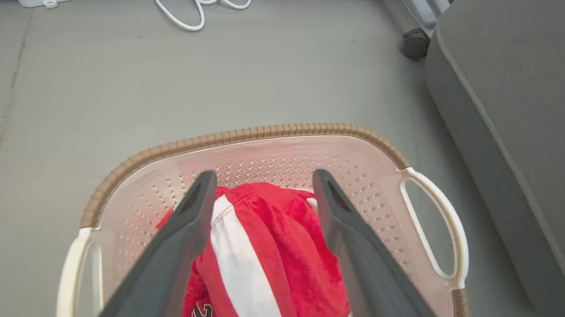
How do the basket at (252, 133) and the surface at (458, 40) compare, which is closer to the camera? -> The basket at (252, 133).
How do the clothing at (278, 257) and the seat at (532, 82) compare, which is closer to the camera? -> The clothing.
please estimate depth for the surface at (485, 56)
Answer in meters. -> 0.362m.
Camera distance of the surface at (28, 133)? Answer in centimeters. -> 32.8cm.
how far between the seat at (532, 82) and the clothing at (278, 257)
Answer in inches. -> 14.7in.
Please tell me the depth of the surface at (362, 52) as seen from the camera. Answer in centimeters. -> 55.6cm.
